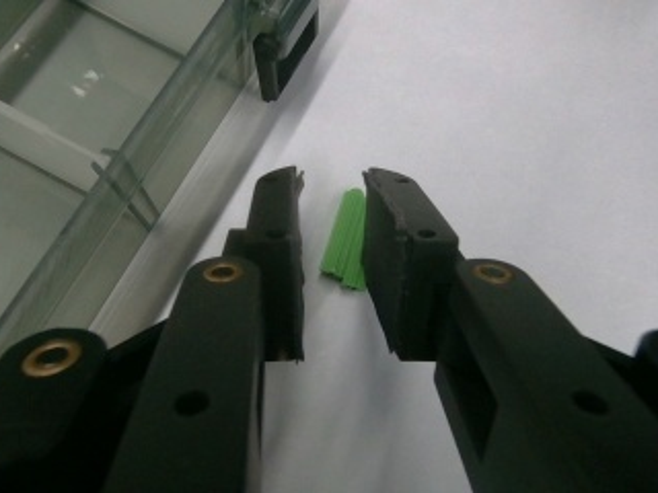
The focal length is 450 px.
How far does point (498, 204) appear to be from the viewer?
13.4 centimetres

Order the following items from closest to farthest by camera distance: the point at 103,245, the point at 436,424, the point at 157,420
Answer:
the point at 157,420, the point at 103,245, the point at 436,424

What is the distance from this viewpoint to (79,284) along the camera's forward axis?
8.3cm

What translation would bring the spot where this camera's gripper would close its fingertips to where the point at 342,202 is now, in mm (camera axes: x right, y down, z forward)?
(4, -8, 15)

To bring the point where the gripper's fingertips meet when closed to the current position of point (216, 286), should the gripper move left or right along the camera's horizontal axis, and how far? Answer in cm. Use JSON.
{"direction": "left", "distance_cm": 1.7}

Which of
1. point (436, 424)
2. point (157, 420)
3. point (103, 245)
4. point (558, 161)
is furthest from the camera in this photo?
point (558, 161)

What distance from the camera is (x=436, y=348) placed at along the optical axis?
81mm

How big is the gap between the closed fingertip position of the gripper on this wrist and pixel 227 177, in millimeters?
34

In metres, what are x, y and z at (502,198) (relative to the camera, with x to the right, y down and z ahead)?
(0.051, -0.014, 0.134)

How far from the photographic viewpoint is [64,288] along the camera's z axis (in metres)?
0.077

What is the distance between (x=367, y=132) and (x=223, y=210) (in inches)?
1.90

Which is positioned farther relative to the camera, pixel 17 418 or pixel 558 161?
pixel 558 161

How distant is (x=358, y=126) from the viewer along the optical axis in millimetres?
133

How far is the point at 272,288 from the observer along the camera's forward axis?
0.081 m

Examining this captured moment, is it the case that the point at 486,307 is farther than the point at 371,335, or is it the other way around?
the point at 371,335

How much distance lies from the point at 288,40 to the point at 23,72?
0.076m

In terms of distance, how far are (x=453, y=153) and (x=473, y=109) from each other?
0.67 inches

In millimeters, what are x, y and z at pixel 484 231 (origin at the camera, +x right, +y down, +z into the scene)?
(44, -4, 131)

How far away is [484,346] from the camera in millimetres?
62

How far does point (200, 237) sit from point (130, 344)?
5.4 centimetres

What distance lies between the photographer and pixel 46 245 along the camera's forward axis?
0.361ft

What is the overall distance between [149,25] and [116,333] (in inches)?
3.35

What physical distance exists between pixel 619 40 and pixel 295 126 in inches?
4.68

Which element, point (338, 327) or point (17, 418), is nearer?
point (17, 418)

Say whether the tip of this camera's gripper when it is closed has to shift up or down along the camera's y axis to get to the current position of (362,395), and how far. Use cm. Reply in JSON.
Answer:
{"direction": "down", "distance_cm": 4.2}

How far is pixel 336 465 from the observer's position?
0.356ft

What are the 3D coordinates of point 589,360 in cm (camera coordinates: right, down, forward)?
(3.2, 1.4, 5.7)
